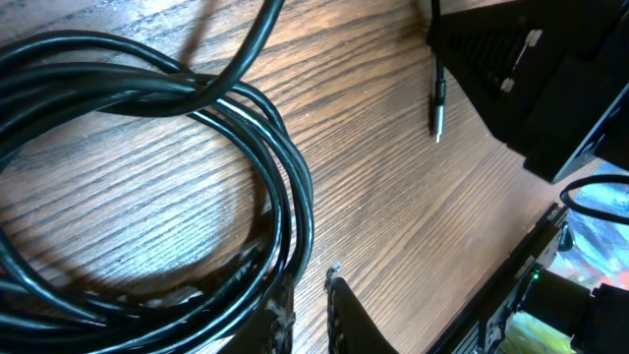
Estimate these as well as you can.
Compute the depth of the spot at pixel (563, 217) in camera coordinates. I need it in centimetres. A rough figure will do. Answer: Looks like 49 centimetres.
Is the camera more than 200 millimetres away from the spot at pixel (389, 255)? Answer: yes
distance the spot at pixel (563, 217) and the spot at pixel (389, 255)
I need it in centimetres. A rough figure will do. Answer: Somewhere around 41 centimetres.
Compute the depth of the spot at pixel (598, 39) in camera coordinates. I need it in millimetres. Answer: Depth: 117 millimetres.
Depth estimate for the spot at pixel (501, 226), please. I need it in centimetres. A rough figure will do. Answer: Roughly 38 centimetres from the viewpoint.
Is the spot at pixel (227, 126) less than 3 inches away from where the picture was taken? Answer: no
